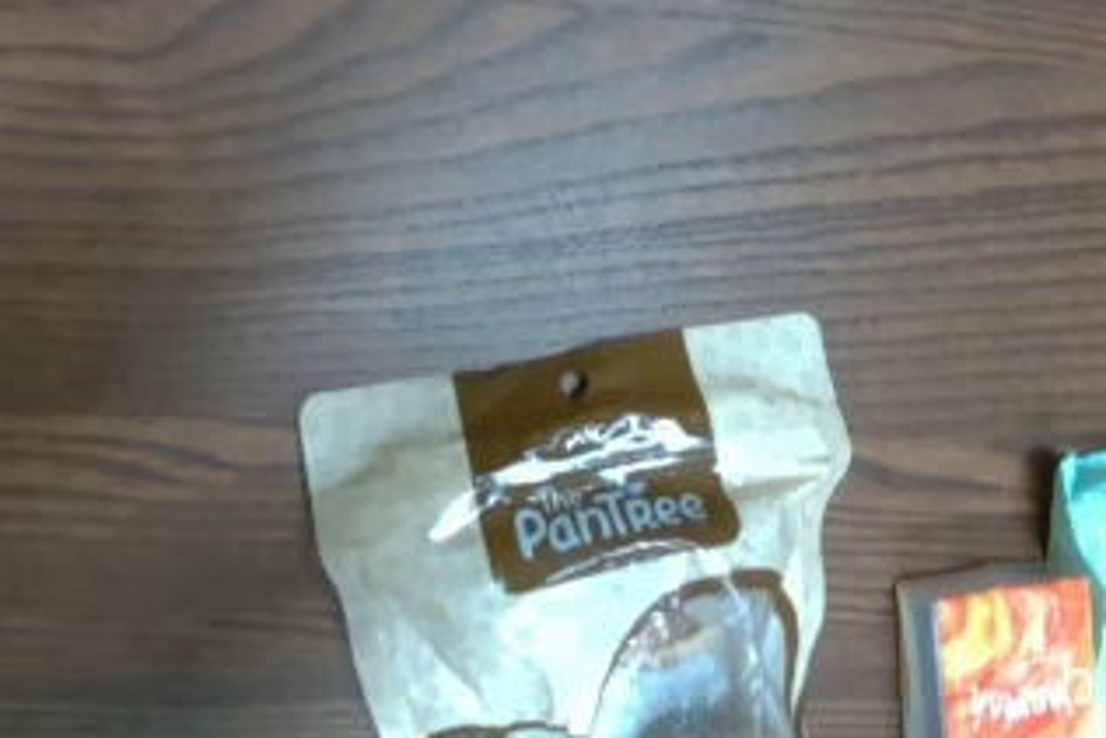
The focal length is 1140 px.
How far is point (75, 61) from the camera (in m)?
0.299
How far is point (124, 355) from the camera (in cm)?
30.5
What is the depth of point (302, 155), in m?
0.312
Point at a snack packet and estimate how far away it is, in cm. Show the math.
Pixel: (565, 498)
Edges: (374, 722), (807, 660)
Apparent size = √((807 - 374)² + (722 - 660)²) = 437 px
Actual size ≈ 12.7 cm
Distance = focal length × actual size / apparent size = 1140 × 12.7 / 437 = 33.1 cm
